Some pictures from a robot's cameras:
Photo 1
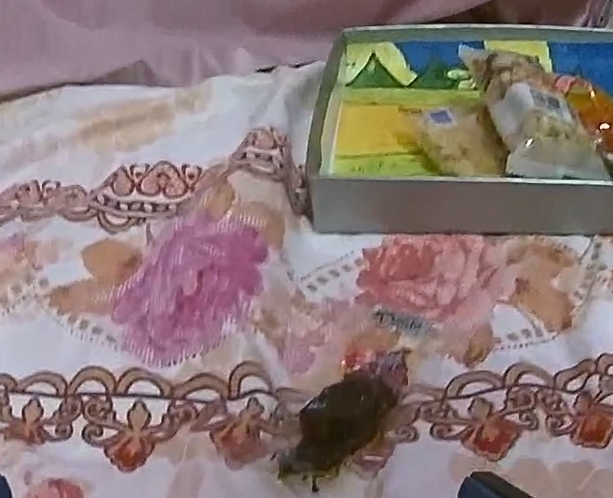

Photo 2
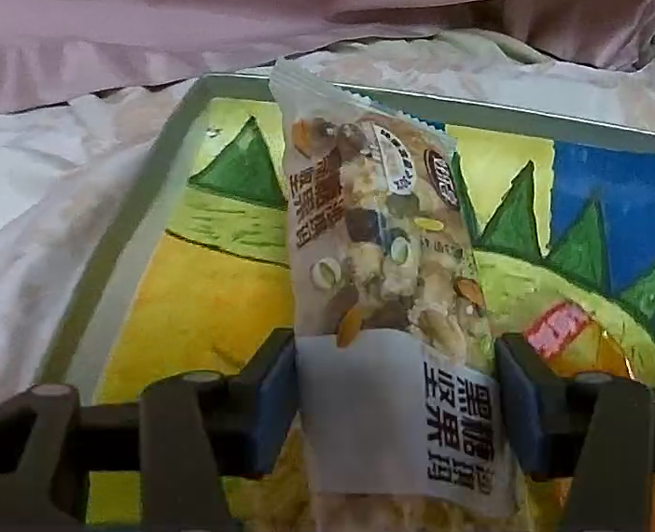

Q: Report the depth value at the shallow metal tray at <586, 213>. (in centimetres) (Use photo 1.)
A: approximately 34.8 cm
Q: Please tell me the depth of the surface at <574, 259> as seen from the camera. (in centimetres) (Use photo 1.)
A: approximately 34.2 cm
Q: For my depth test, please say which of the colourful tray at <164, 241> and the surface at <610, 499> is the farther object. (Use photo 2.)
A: the colourful tray at <164, 241>
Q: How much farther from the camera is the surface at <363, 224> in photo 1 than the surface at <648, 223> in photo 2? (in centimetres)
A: 6.8 cm
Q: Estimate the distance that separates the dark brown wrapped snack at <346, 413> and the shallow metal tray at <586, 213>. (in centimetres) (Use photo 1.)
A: approximately 17.9 cm
